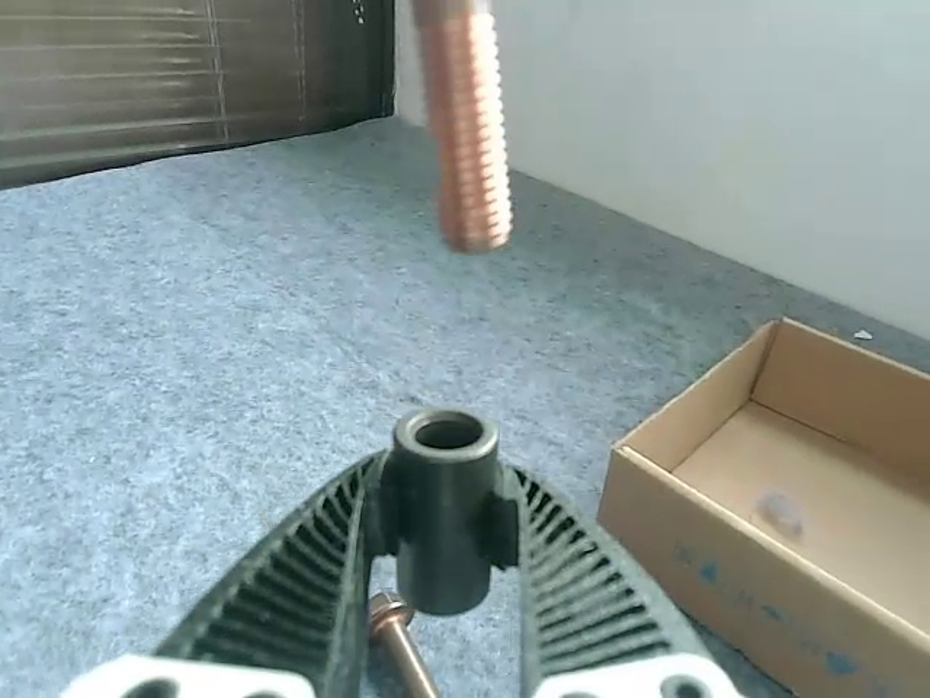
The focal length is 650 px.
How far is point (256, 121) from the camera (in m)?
0.650
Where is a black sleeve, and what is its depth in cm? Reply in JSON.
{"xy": [443, 502], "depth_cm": 10.7}
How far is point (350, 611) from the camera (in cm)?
8.7
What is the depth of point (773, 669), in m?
0.220
